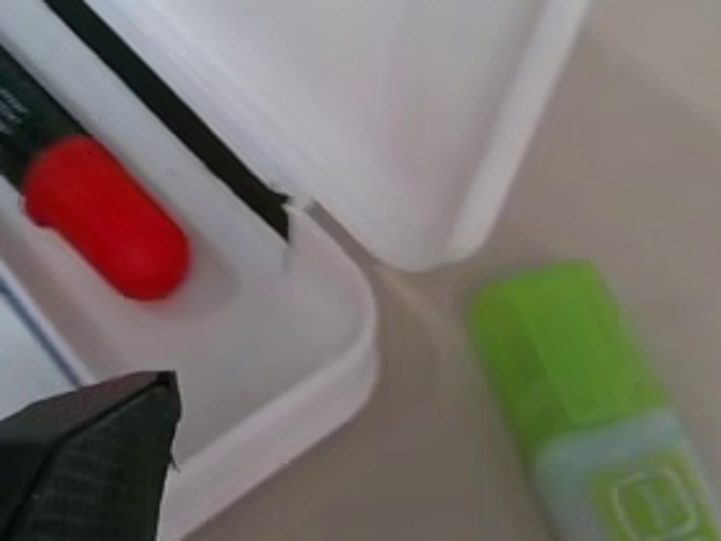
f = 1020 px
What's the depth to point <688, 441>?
The camera is separated from point <688, 441> by 18.1 centimeters.
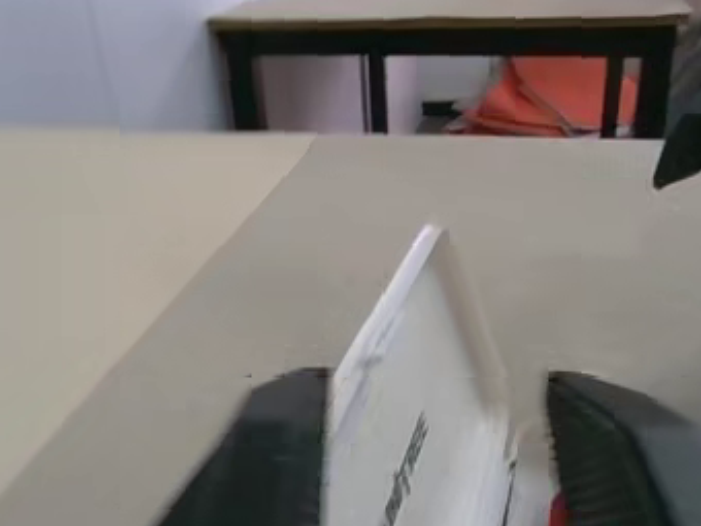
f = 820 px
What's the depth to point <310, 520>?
The camera is separated from point <310, 520> by 6.8 centimeters.
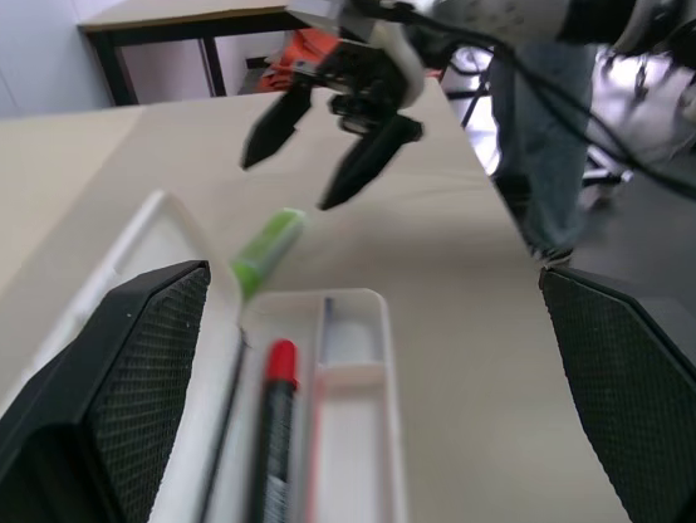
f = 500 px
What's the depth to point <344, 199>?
The camera is separated from point <344, 199> by 29.2 centimeters.
